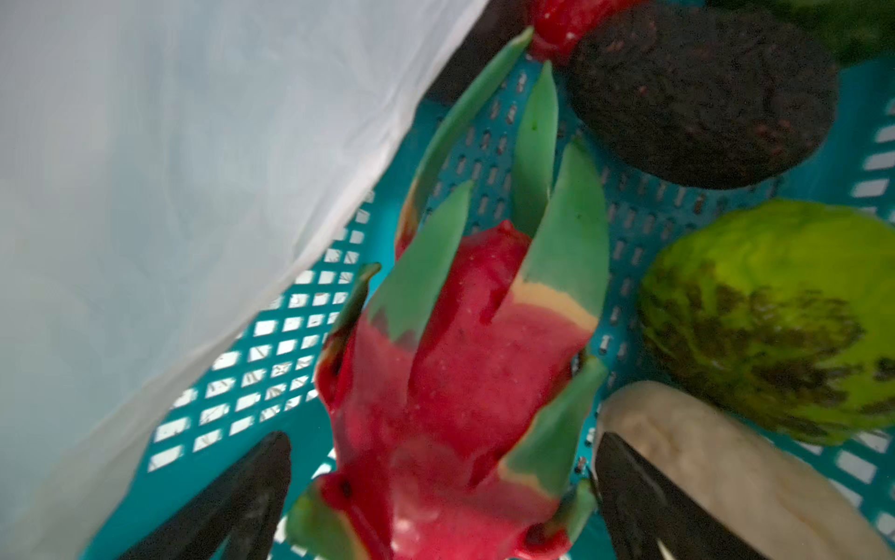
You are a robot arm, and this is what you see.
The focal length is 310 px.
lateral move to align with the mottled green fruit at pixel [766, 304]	Right 98mm
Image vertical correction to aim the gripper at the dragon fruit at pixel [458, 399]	Up
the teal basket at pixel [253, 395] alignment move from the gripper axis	Left 91mm; down 31mm
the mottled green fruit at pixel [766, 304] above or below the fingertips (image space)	Above
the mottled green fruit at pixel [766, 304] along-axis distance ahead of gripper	18mm
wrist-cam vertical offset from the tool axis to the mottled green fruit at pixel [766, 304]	Up 37mm
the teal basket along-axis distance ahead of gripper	50mm
